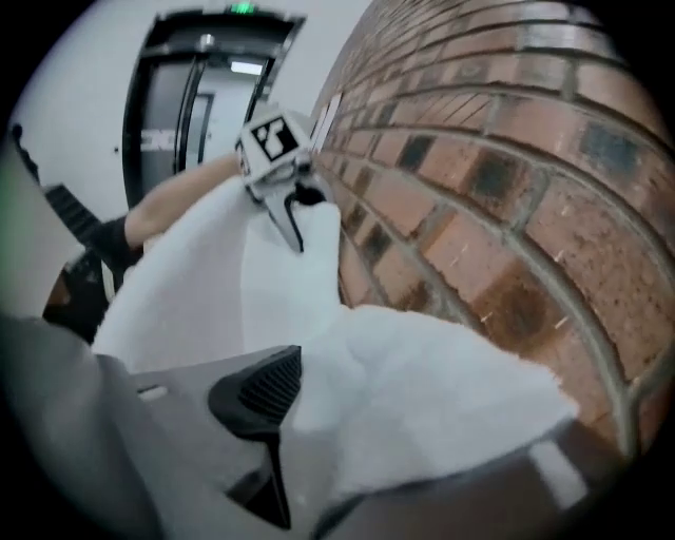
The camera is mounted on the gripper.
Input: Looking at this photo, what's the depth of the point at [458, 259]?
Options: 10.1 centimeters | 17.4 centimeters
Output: 10.1 centimeters
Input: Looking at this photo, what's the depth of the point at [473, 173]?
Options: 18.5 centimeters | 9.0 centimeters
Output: 9.0 centimeters
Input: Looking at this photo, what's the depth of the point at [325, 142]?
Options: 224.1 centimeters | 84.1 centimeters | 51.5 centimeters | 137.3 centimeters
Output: 51.5 centimeters
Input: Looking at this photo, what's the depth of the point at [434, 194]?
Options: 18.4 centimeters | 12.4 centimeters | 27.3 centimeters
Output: 12.4 centimeters
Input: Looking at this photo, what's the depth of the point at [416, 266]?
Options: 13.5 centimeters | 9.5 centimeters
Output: 13.5 centimeters
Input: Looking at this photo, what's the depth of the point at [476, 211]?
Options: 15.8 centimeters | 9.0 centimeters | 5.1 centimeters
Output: 9.0 centimeters
